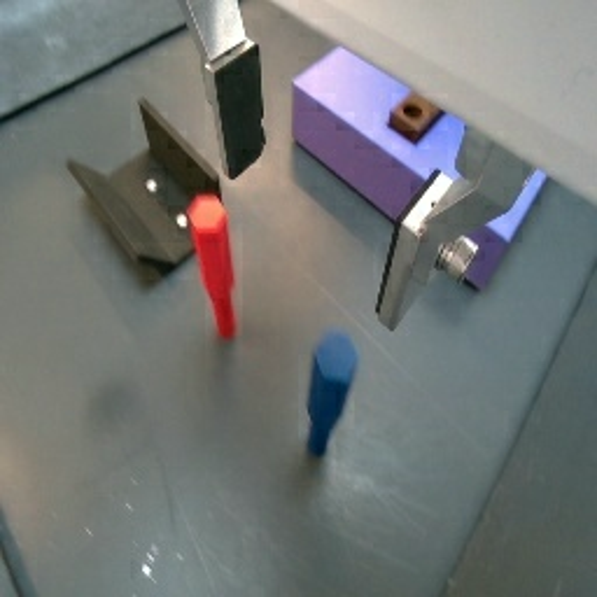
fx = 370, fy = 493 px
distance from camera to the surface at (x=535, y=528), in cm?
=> 21.3 cm
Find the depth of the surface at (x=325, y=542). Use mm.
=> 236 mm
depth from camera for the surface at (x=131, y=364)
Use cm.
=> 28.7 cm
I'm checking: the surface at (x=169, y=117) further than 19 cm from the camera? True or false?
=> true
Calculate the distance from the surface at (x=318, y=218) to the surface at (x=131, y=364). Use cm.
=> 19.7 cm
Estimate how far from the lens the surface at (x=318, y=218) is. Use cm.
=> 36.1 cm
